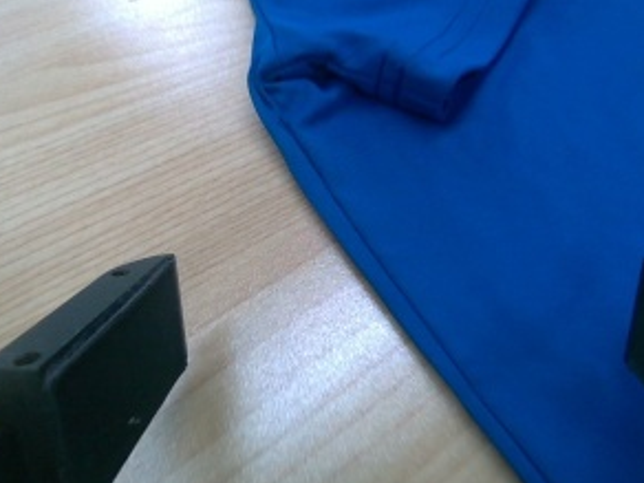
What's the camera depth reading for pixel [285, 369]? In cm, please. 10.6
What distance separates pixel [550, 100] from the folded-in sleeve near [393, 71]? In cm, please. 4.8
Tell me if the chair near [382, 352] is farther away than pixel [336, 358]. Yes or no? Chair not found.
What's the camera's distance to pixel [226, 106]? In cm, please. 14.5
